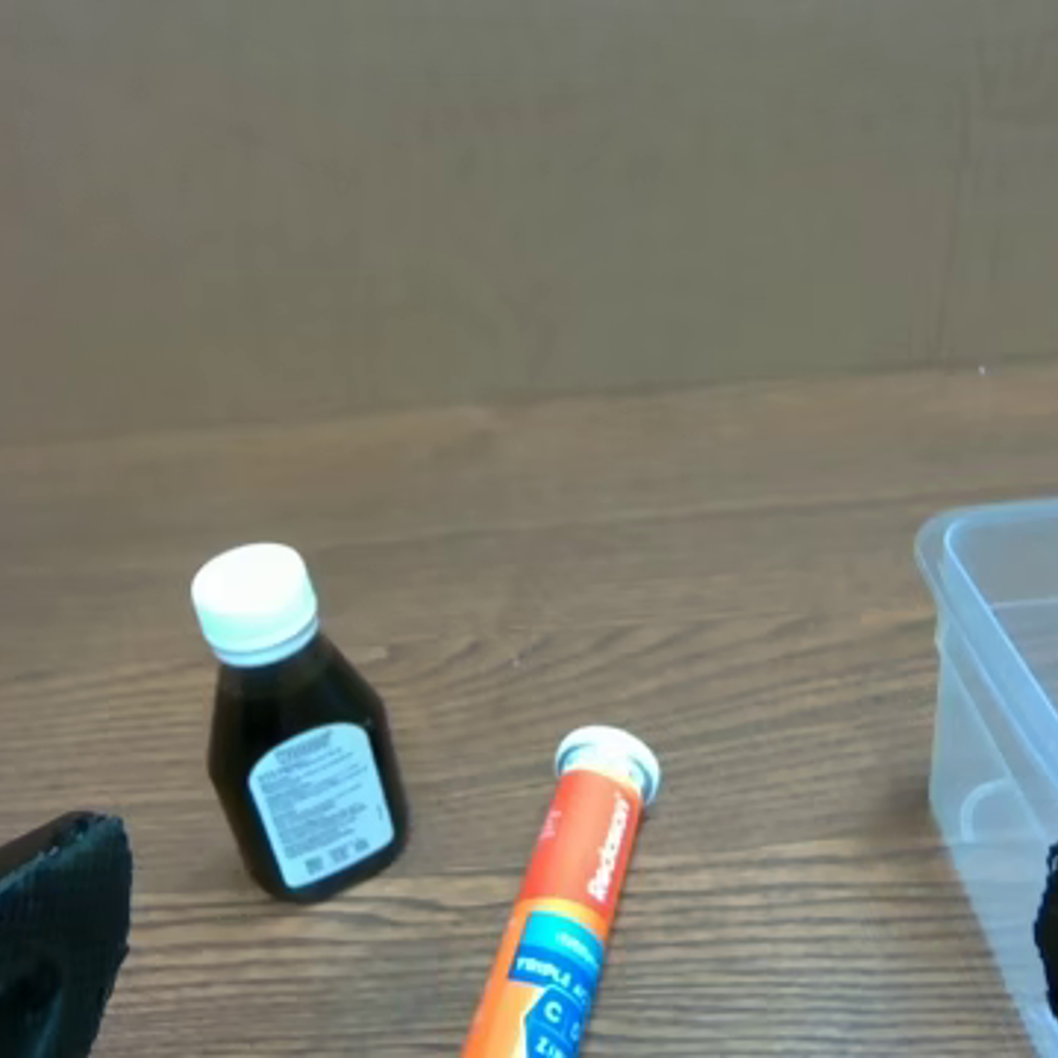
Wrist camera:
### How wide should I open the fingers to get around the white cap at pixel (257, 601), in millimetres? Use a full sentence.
The width across the white cap at pixel (257, 601) works out to 30mm.

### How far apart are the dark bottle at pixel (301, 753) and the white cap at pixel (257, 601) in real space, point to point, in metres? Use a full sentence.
The white cap at pixel (257, 601) lies at a distance from the dark bottle at pixel (301, 753) of about 0.047m.

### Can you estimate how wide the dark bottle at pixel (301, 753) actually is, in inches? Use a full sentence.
Side to side, the width of the dark bottle at pixel (301, 753) is about 1.8in.

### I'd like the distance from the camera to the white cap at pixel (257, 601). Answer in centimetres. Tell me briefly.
The depth of the white cap at pixel (257, 601) is 25.2cm.

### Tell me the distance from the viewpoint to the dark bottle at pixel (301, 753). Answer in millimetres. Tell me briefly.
The dark bottle at pixel (301, 753) sits 267mm from the camera.

